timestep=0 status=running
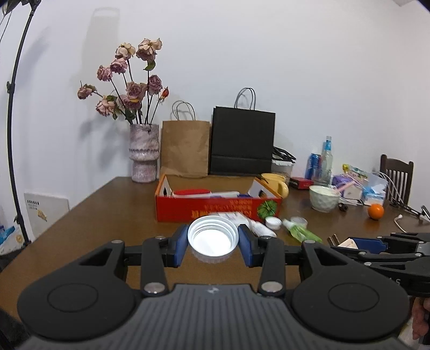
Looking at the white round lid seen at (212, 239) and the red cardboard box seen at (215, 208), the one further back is the red cardboard box.
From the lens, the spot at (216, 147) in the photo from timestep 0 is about 79.3 centimetres away.
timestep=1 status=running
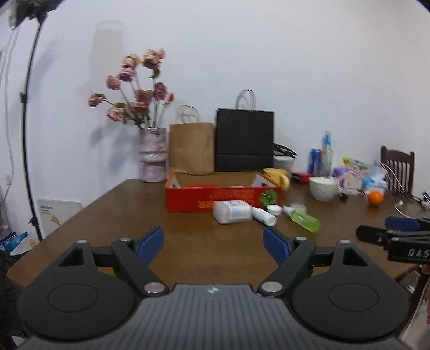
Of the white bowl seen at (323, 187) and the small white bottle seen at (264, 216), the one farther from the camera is the white bowl.
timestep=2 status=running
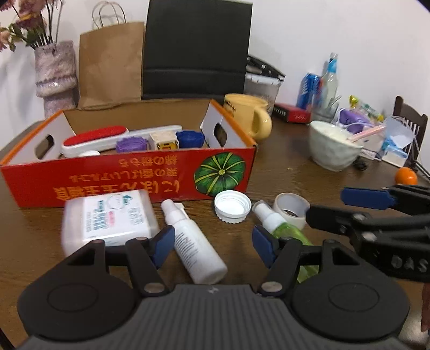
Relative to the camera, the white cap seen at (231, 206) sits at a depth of 21.7 centimetres.
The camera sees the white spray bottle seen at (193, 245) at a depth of 15.9 centimetres.
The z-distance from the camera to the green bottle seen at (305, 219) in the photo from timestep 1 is 44.2 centimetres.
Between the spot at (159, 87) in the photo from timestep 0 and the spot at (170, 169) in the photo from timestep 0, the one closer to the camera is the spot at (159, 87) in the photo from timestep 0.
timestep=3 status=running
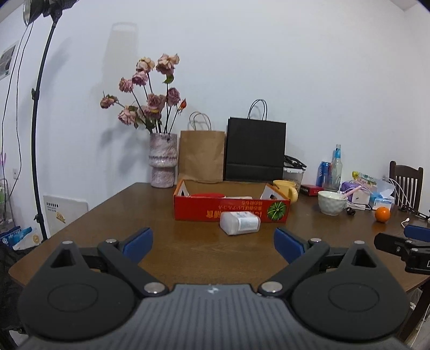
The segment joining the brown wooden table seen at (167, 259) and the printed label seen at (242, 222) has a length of 19.6 centimetres.
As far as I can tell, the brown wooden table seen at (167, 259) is 35.3 centimetres from the camera.
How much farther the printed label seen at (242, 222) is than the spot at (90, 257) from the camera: 38.1 centimetres.
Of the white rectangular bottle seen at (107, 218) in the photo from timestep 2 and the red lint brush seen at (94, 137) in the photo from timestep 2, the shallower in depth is the white rectangular bottle.
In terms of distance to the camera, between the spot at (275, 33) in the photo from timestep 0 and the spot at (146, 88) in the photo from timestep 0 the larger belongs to the spot at (275, 33) in the photo from timestep 0.
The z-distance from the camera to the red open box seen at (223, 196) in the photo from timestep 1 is 54.3 centimetres.
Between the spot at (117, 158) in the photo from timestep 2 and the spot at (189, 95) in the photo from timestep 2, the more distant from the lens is the spot at (189, 95) in the photo from timestep 2.
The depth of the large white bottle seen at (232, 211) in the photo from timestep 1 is 46.7 centimetres.
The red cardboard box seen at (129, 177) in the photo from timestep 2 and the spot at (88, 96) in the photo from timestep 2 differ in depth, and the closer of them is the red cardboard box seen at (129, 177) in the photo from timestep 2.
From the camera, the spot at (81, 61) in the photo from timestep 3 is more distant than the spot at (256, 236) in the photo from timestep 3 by 38.4 centimetres.
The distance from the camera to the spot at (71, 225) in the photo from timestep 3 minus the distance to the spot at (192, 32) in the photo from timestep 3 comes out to -41.6 centimetres.
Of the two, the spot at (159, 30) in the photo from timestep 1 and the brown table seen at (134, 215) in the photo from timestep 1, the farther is the spot at (159, 30) in the photo from timestep 1.
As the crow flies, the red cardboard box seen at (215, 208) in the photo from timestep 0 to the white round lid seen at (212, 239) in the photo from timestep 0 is 35.2 centimetres.
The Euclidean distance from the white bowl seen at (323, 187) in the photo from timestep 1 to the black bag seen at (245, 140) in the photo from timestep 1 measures 38.6 centimetres.
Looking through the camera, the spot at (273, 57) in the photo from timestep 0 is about 80.1 centimetres away.
